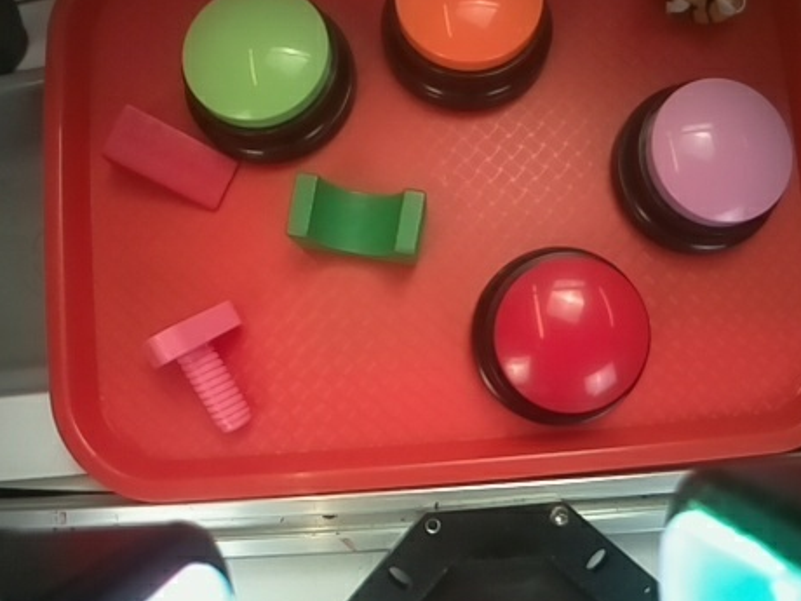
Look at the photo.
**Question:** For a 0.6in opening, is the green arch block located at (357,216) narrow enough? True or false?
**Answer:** false

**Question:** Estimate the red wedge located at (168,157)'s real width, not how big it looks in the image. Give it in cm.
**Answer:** 2.7cm

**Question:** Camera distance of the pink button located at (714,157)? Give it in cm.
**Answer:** 26.2cm

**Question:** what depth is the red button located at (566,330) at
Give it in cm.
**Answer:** 25.8cm

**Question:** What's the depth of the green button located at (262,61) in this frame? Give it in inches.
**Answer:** 9.9in

